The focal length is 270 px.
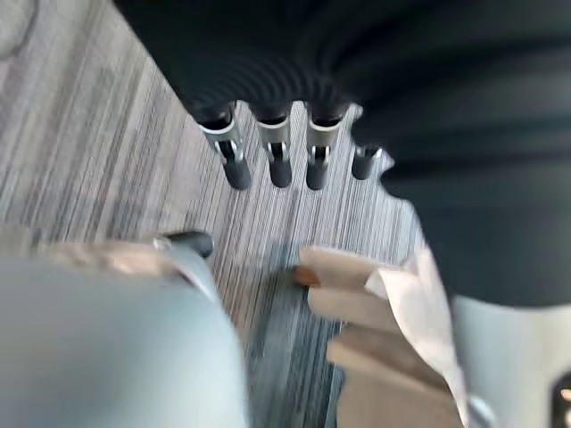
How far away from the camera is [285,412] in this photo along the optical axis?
65.0 cm

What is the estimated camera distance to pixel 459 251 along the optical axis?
0.062 metres

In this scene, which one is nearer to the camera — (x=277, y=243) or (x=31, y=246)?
(x=31, y=246)

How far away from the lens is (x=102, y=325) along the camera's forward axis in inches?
4.15

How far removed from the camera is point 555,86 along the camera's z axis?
0.042m

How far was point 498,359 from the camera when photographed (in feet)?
0.281

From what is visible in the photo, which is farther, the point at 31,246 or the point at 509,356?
the point at 31,246

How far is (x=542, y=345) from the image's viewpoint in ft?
0.258

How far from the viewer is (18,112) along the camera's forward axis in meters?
0.455

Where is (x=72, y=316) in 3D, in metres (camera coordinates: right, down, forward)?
(-0.086, 0.037, 0.105)

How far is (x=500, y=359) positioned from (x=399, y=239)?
0.824 m

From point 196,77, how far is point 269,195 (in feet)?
1.916

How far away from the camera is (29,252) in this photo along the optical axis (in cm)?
45.0

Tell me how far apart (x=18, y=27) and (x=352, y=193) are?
775 millimetres

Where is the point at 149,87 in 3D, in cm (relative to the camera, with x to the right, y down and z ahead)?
(-29.2, -27.2, 55.1)

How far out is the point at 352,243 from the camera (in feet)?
2.544

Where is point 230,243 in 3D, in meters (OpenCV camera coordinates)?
(-0.140, 0.050, 0.606)

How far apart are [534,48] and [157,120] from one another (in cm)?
62.8

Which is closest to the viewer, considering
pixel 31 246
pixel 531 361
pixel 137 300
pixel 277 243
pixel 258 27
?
pixel 258 27

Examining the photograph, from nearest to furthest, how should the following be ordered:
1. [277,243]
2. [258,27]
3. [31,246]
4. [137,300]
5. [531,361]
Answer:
[258,27] → [531,361] → [137,300] → [31,246] → [277,243]

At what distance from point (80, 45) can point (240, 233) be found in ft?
1.535

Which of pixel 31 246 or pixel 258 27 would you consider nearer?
pixel 258 27

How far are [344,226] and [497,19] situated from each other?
73.7 cm
